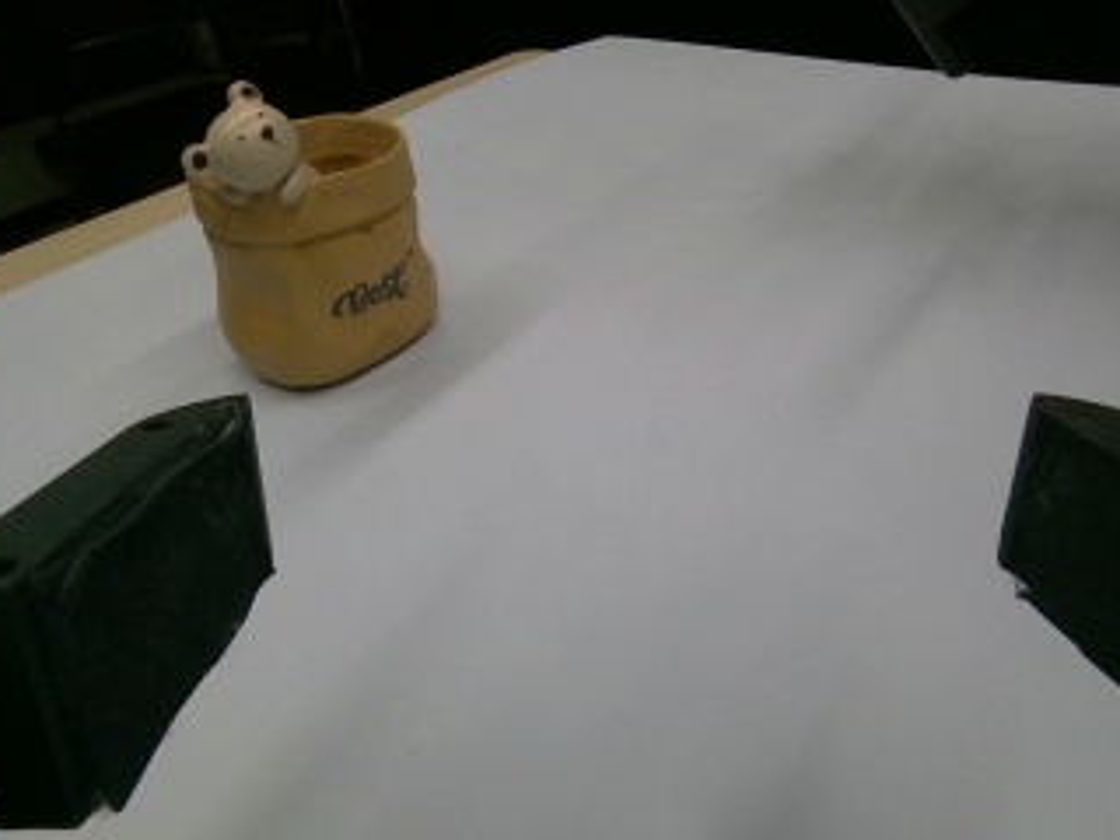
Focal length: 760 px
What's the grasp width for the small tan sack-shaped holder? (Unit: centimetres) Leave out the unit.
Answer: 7.1
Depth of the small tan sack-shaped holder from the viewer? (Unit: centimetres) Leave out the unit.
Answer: 26.3
